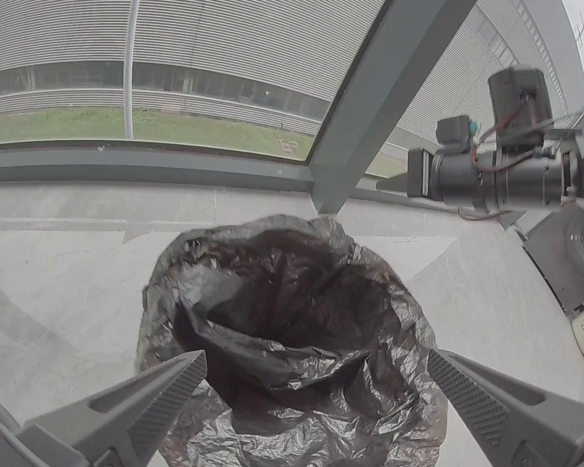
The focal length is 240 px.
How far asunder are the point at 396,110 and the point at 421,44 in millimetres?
139

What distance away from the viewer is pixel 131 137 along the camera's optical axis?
0.49m

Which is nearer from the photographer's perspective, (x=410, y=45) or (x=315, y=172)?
(x=410, y=45)

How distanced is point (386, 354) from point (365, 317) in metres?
0.04

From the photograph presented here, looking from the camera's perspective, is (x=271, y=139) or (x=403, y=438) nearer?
(x=403, y=438)

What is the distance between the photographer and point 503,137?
15.0cm

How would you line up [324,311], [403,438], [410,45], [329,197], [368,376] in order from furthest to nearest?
1. [329,197]
2. [410,45]
3. [324,311]
4. [368,376]
5. [403,438]

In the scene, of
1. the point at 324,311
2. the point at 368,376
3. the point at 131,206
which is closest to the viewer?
the point at 368,376

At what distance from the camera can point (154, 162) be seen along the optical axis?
1.604 feet

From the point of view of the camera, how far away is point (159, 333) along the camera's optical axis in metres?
0.13

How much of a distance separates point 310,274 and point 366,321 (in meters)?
0.07

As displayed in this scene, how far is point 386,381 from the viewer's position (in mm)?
166

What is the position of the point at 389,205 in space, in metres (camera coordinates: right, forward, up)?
(0.346, 0.790, 0.101)

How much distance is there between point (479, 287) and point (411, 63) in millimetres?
771

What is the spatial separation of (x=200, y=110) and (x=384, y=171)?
618 millimetres

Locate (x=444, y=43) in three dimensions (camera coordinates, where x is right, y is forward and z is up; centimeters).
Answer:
(27.1, 30.3, 35.5)

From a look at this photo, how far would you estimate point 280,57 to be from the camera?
0.44 metres

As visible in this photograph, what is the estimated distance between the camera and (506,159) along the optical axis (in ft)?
0.51

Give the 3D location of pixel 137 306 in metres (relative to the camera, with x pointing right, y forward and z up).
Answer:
(-0.253, 0.337, -0.116)

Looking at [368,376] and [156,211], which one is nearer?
[368,376]

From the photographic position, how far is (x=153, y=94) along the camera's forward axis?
1.420ft

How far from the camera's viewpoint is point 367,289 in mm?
214

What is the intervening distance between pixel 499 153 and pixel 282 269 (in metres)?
0.23
